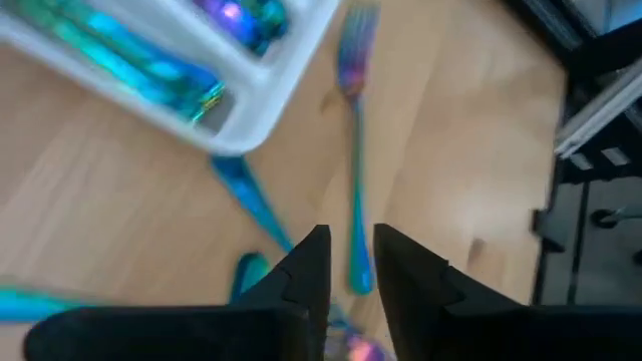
Input: Report the depth value at the fork handle at x=356, y=201. Reply in plain English.
Output: Its depth is about 0.226 meters.
Input: Is the spot at x=288, y=281 more than 0.089 meters from where the picture was taken?
Output: No.
Input: Find the depth of the spot at x=86, y=298. Reply in plain English.
Output: 0.150 meters.
Input: Is the camera closer to the spot at x=363, y=272 than to the spot at x=33, y=237?
Output: No.
Input: Along the viewing direction, how far away is the spot at x=16, y=260? Reply in plain English.
Output: About 0.140 meters from the camera.
Input: Estimate depth: the spot at x=225, y=288. Reply in plain English.
Output: Roughly 0.179 meters.
Input: distance from the spot at x=114, y=52 to the fork handle at x=356, y=201? Reply in plain English.
Output: ~0.162 meters
Input: distance camera the spot at x=114, y=52
Reply in plain English.
Output: The camera is 0.159 meters from the spot at x=114, y=52.
